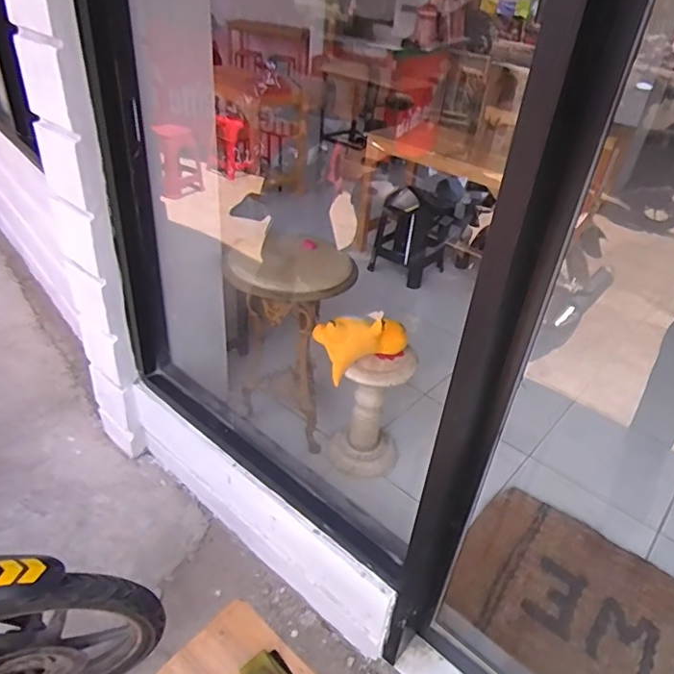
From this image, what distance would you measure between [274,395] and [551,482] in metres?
1.05

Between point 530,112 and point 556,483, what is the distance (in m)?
1.58

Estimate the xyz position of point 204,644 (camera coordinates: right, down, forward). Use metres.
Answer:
(-0.259, 0.608, 1.068)

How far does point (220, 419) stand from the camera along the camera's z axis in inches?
64.50

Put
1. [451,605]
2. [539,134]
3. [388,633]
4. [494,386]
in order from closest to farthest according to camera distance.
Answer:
[539,134]
[494,386]
[388,633]
[451,605]

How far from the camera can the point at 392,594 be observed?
123.9cm

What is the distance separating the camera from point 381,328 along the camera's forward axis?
1.62 meters

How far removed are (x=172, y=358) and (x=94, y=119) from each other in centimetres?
77.2

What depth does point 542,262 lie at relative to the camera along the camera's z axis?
0.83 metres

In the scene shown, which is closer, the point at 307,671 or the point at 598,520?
the point at 307,671

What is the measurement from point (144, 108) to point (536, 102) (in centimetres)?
109.2

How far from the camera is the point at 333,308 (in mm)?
2349

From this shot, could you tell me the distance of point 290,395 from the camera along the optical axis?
1989mm

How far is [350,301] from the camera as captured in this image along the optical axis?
239.5cm

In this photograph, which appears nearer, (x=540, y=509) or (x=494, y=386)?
(x=494, y=386)

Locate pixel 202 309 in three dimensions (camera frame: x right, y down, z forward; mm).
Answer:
(-448, -93, 1829)

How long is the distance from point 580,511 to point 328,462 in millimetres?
914

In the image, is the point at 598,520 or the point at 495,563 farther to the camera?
the point at 598,520

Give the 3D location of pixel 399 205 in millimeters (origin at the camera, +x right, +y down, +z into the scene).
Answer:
(342, -705, 2878)

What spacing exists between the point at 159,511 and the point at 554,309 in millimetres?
1860

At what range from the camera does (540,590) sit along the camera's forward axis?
1546mm

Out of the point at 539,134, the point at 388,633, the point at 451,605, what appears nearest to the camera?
the point at 539,134

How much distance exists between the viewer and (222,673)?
1025 mm
